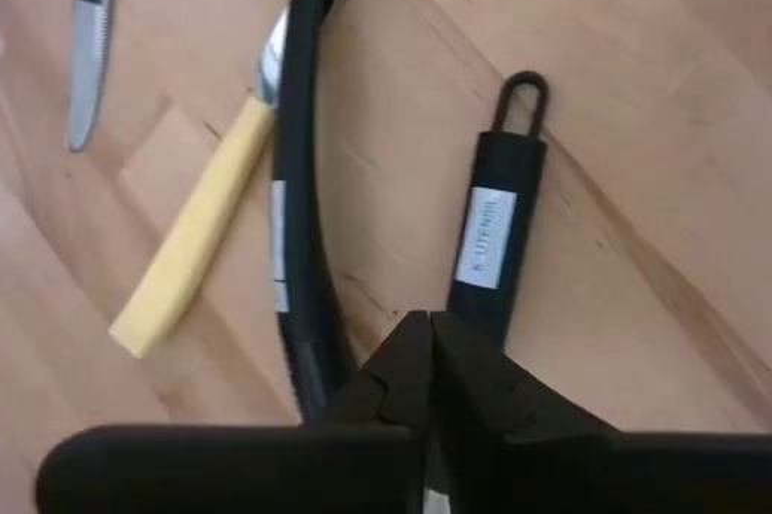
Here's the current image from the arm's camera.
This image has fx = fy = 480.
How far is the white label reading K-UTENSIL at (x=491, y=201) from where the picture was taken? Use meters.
0.134 meters.
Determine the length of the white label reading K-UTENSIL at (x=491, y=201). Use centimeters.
2.7 centimeters.
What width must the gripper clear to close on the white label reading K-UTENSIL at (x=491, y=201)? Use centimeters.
1.2 centimeters.
